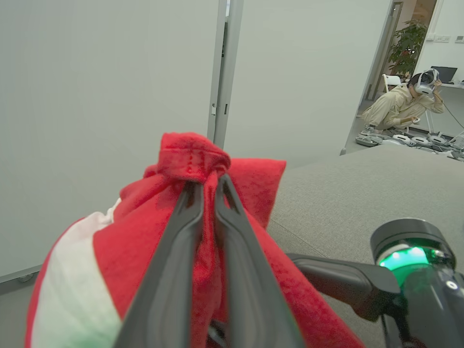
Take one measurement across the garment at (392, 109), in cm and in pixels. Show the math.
Physical size ≈ 65.1 cm
Opposite edges: (365, 120), (427, 96)
Size in pixels = √((427 - 365)² + (120 - 96)²) = 66 px
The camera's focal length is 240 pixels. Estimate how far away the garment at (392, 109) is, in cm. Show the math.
Distance from the camera = focal length × physical size / size in pixels = 240 × 65.1 / 66 = 236.7 cm
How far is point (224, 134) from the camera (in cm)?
85.9
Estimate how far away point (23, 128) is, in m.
0.536
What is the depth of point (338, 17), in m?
0.902
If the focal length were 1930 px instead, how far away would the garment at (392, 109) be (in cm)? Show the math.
Distance from the camera = focal length × physical size / size in pixels = 1930 × 65.1 / 66 = 1903.7 cm
